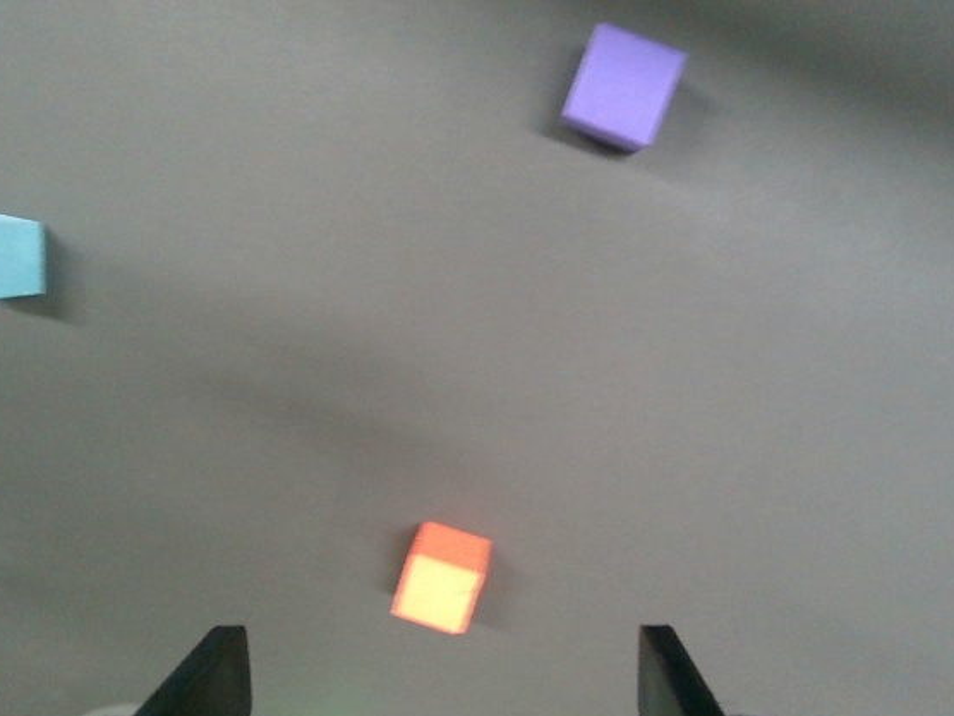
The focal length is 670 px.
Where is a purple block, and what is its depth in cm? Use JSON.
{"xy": [628, 72], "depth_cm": 43.9}
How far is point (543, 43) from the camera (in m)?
0.49
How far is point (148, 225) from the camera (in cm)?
55.8
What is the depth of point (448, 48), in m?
0.50
